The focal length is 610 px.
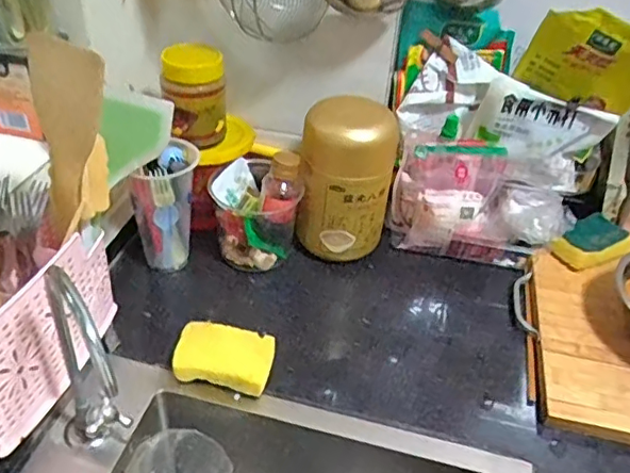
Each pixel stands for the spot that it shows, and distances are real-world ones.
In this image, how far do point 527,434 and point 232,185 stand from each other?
0.421 metres

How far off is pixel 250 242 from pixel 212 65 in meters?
0.209

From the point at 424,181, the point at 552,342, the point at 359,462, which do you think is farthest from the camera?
the point at 424,181

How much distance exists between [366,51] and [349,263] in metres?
0.255

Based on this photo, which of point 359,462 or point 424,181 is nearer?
point 359,462

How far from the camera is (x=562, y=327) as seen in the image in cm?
68.1

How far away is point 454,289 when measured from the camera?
773 millimetres

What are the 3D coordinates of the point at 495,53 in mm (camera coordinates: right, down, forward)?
(215, -218, 728)

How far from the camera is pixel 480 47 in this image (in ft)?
2.440

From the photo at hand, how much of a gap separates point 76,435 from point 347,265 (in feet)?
1.177

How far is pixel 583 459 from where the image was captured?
58.0 cm

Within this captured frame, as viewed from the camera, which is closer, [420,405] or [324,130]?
[420,405]

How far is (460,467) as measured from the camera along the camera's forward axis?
1.855 feet

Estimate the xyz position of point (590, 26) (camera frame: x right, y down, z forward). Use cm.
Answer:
(28.2, -21.5, 62.4)

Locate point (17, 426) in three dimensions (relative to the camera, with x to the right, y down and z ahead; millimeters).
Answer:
(-250, 160, 512)

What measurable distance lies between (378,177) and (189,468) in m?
0.366

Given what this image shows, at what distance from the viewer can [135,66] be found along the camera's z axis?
72.8cm

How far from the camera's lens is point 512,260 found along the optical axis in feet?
2.509

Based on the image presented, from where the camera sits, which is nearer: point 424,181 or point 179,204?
point 179,204

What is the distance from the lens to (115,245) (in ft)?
2.375

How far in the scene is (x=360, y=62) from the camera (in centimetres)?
73.0

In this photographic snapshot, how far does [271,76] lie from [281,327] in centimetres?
32.2

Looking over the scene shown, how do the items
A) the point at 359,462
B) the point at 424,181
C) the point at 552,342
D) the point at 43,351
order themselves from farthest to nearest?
the point at 424,181
the point at 552,342
the point at 359,462
the point at 43,351
